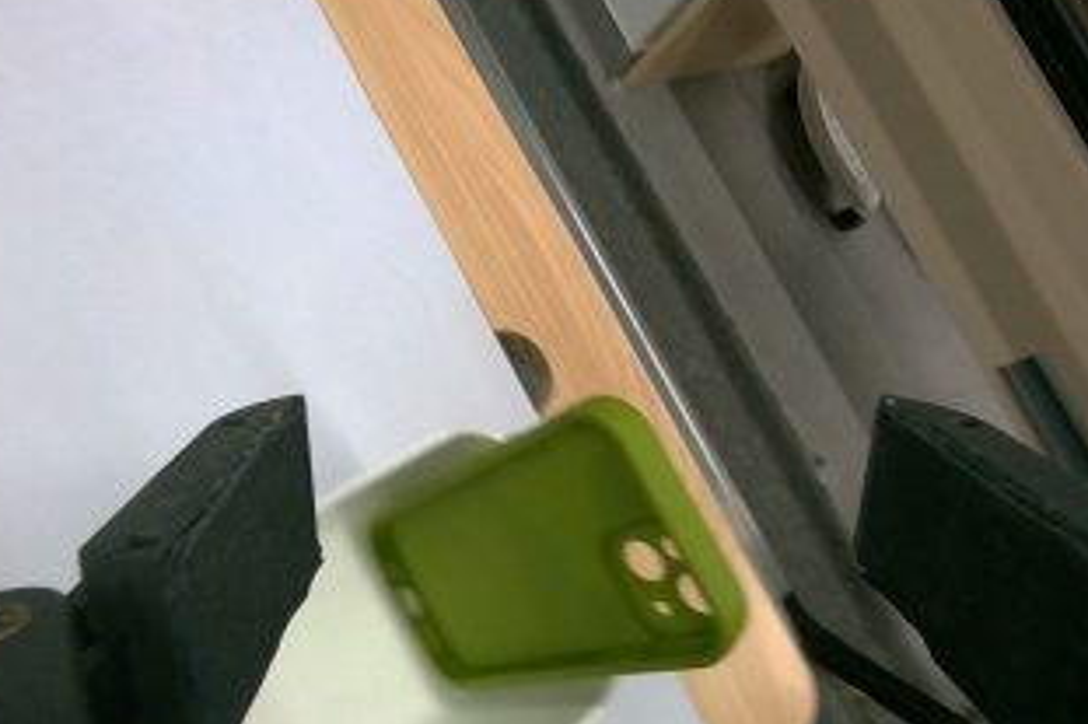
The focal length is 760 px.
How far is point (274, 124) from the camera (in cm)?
34.7
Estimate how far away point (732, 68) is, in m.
1.754
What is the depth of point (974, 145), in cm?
112.5
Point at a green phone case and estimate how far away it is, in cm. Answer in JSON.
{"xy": [561, 543], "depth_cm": 22.7}
